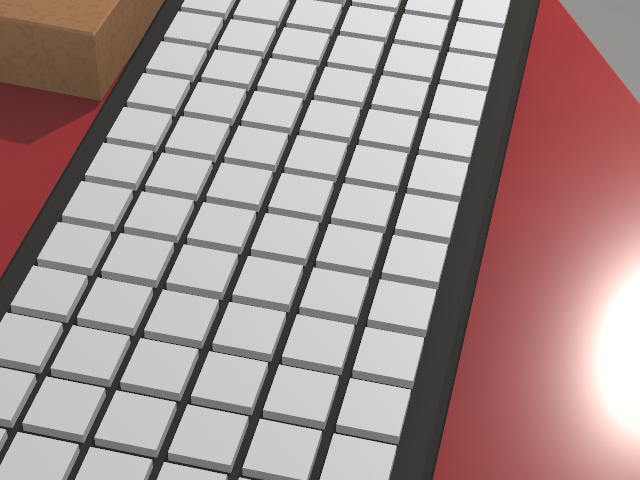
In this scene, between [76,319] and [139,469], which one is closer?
[139,469]

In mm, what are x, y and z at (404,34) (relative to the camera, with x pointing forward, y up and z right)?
(479, 70, 29)

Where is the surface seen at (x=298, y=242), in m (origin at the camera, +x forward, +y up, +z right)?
(0.400, -0.001, -0.006)

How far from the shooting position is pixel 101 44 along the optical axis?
0.465 meters

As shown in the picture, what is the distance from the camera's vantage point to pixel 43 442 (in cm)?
34.4

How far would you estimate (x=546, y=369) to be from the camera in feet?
1.281

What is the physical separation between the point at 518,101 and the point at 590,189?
50 millimetres

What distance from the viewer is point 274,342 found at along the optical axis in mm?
371

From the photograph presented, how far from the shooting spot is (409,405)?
0.360 metres

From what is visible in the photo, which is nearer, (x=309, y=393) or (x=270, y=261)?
(x=309, y=393)

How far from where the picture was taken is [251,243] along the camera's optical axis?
0.404m

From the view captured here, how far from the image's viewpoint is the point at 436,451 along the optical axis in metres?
0.352

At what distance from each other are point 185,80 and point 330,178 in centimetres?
6.6

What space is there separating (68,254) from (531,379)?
13.4 cm

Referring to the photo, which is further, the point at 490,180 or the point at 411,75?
the point at 411,75

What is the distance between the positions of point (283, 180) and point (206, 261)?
42mm

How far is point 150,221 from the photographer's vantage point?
1.330 feet
